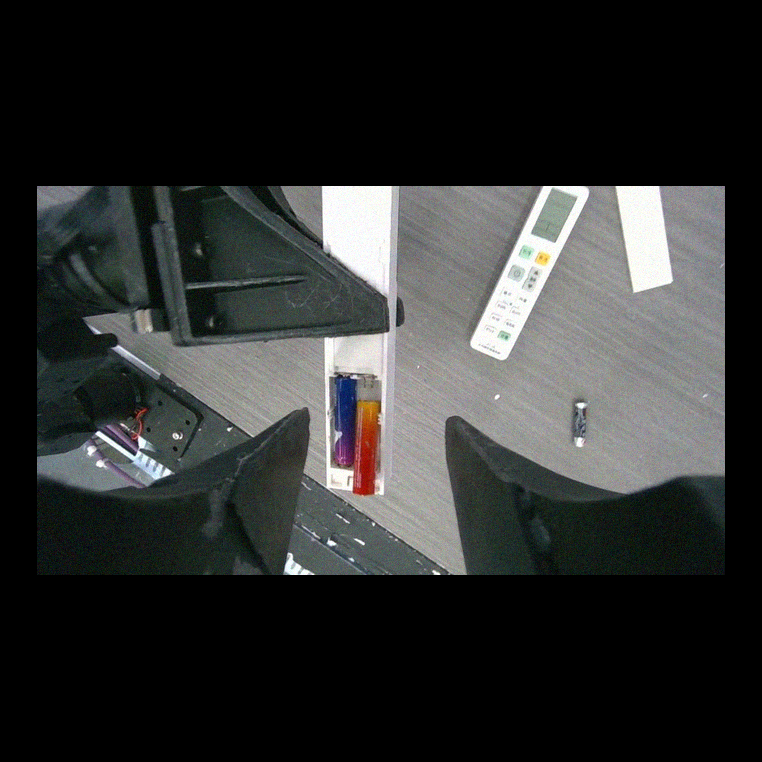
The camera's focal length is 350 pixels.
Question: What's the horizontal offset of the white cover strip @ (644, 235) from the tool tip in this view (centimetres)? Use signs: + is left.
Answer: -21.7

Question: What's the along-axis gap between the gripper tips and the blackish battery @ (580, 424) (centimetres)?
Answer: 9.2

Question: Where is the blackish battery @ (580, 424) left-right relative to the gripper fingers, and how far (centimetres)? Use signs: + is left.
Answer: -18.4

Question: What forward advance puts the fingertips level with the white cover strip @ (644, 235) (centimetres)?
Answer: 19.2

